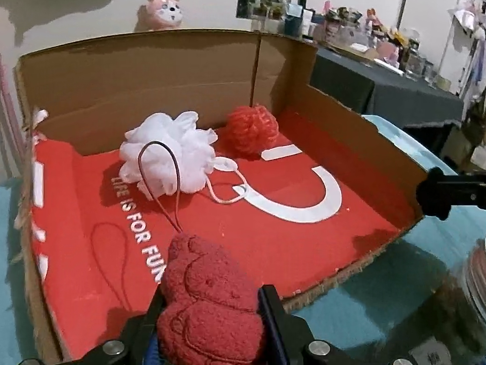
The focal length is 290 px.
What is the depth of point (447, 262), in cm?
25.5
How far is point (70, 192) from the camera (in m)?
0.237
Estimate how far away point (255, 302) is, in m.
0.103
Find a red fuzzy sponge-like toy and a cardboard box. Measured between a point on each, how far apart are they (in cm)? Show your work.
Red fuzzy sponge-like toy: at (210, 327), depth ≈ 8.8 cm
Cardboard box: at (96, 88), depth ≈ 26.5 cm
Gap across the image ≈ 21.4 cm
Depth gap = 26.5 − 8.8 = 17.7 cm
Distance = √(gap across the image² + depth gap²) = √(21.4² + 17.7²) = 27.8 cm
